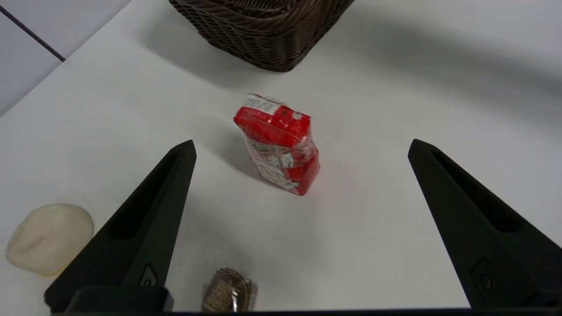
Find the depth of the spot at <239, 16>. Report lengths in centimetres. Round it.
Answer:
22
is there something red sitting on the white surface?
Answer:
yes, there's a red package on it.
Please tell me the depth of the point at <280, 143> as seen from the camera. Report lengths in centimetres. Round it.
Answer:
18
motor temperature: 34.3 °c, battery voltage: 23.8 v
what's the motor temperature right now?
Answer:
the motor temperature is 34.3 °c.
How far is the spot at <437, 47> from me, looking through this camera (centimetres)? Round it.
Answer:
29
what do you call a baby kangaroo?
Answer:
a joey
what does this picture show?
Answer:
a view between two black gripper fingers of a red package on a white surface, with a dark woven basket behind it and a couple of other items off to the left.
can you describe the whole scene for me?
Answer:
two black gripper fingers reach in from the lower sides over a white surface, with a shiny red package standing between them. a dark brown woven basket is partly visible at the top. there's also a pale round item at the left edge and a small brownish packet near the bottom.
